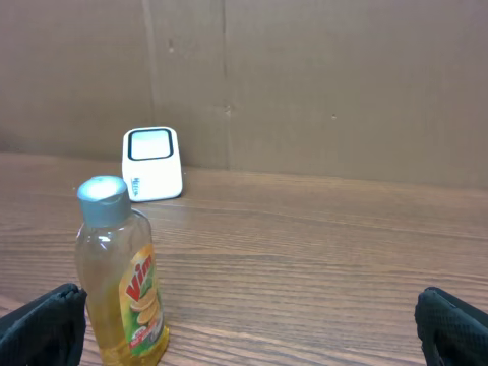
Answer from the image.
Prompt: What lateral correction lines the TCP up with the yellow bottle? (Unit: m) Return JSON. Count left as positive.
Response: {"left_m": 0.099}

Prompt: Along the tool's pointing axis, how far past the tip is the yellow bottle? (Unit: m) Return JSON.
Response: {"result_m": 0.110}

